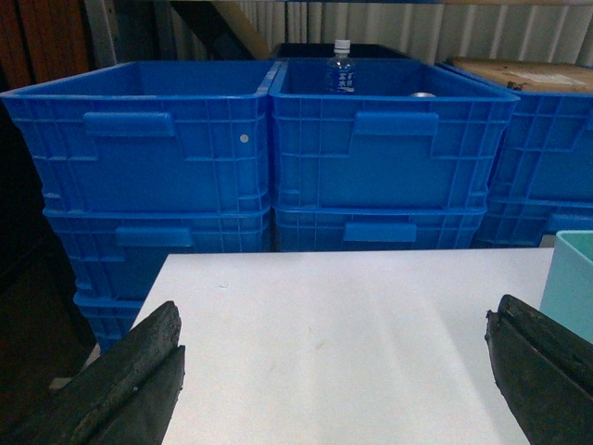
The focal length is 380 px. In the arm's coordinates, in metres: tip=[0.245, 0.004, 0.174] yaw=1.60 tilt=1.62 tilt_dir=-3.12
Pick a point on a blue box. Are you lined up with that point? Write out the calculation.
Blue box: pixel (139, 136)
Going straight down, the gripper lands: below the image
Offset right in the image ≈ -0.205 m
Offset up in the image ≈ 0.382 m
Image right, in the arm's axes = (cos(yaw), sin(yaw)) = (cos(1.60), sin(1.60)) = (-0.029, 1.000)
Image up, in the arm's axes = (-sin(yaw), cos(yaw)) = (-1.000, -0.029)
Move = offset right * image right + offset up * image up = -0.205 * (-0.029, 1.000) + 0.382 * (-1.000, -0.029) = (-0.376, -0.216) m
Goal = tip + move = (0.245, 0.004) + (-0.376, -0.216) = (-0.131, -0.212) m
Distance to move = sqrt((-0.376)^2 + (-0.216)^2) = 0.434 m
Lined up (within 0.02 m)? 0.434 >= 0.02, so no
